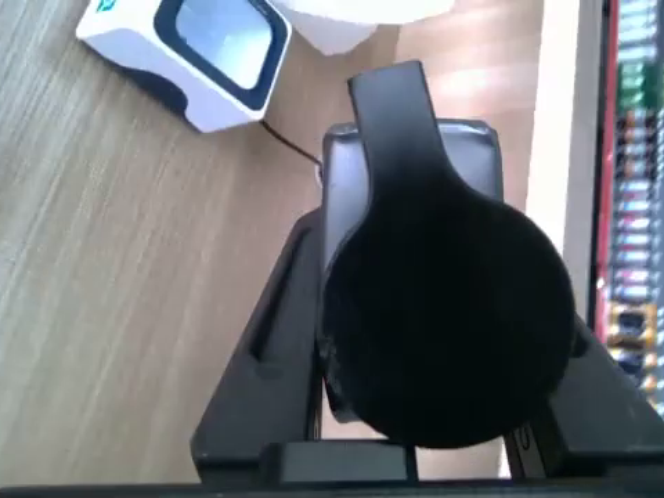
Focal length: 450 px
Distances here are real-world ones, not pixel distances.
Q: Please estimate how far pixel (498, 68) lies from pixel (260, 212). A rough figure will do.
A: 348 millimetres
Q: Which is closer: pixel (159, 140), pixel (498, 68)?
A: pixel (159, 140)
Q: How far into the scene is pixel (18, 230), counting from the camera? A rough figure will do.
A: 267 millimetres
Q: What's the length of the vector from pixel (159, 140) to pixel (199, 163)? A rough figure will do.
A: 39 millimetres
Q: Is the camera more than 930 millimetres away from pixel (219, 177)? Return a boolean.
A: false
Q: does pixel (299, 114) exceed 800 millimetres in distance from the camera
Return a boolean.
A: false
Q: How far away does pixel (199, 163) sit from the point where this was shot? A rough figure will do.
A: 370 millimetres
